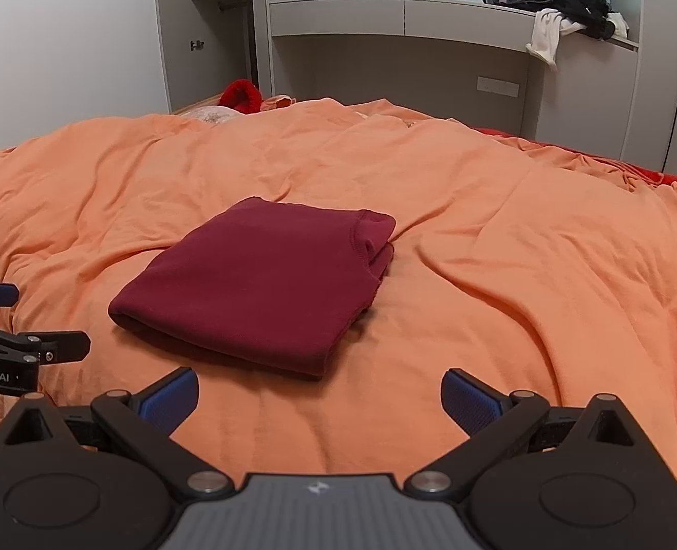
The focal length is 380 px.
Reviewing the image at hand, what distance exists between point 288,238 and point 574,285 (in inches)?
11.54

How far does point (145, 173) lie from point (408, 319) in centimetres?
56.5

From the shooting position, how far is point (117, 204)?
577 millimetres

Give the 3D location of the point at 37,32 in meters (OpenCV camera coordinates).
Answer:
(-1.282, -1.070, 0.991)

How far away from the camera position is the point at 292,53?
1.96m

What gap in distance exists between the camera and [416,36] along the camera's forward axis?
5.044 feet

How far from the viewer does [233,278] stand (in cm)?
31.4

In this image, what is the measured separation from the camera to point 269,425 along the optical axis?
24.2cm

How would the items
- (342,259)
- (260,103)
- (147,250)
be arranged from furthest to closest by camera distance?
(260,103) → (147,250) → (342,259)

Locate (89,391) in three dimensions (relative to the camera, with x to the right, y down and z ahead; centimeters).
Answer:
(-21.9, 10.3, 27.3)

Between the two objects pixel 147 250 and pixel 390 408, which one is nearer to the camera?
pixel 390 408

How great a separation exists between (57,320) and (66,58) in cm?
166.4

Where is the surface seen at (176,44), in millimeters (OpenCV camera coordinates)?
(-922, -1348, 1774)

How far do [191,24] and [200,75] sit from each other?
1.135ft

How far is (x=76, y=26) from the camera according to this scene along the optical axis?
117.0 centimetres

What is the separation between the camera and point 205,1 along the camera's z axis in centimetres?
181.3

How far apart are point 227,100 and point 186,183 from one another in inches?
34.71

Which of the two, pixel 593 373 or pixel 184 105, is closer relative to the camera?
pixel 593 373

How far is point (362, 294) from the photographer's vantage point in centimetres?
29.2

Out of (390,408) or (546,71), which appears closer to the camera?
(390,408)

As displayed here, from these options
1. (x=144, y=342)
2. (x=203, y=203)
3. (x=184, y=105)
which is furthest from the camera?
(x=184, y=105)

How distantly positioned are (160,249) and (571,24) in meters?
1.81

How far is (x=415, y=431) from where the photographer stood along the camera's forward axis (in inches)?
8.87
